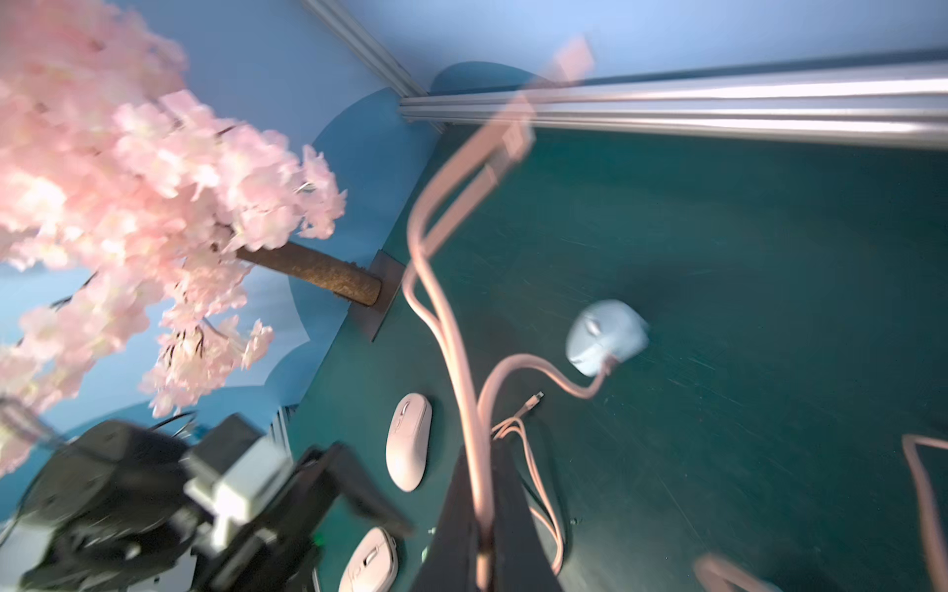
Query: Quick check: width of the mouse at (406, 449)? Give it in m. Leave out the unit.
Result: 0.056
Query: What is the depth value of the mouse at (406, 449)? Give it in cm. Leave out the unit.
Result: 42.8
